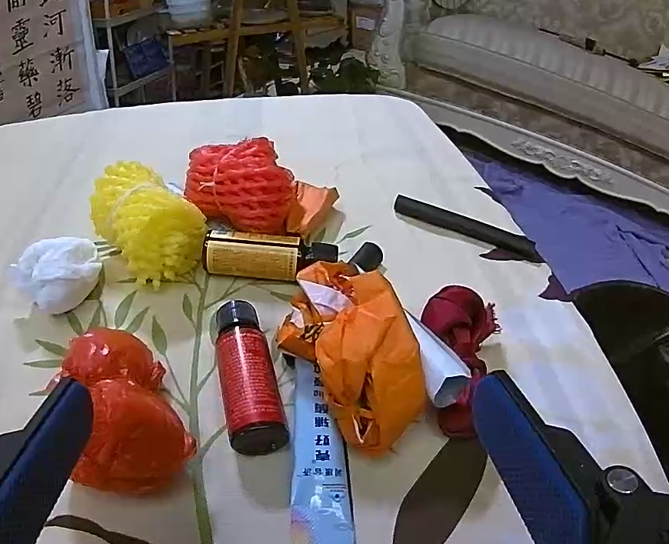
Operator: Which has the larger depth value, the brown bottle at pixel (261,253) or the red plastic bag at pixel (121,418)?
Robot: the brown bottle
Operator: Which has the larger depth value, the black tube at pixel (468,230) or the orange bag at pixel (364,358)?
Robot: the black tube
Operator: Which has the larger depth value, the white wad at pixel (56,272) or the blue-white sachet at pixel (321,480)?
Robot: the white wad
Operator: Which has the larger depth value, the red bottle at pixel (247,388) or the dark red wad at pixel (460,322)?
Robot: the dark red wad
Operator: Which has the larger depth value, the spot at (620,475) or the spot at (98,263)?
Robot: the spot at (98,263)
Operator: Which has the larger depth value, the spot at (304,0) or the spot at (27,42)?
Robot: the spot at (304,0)
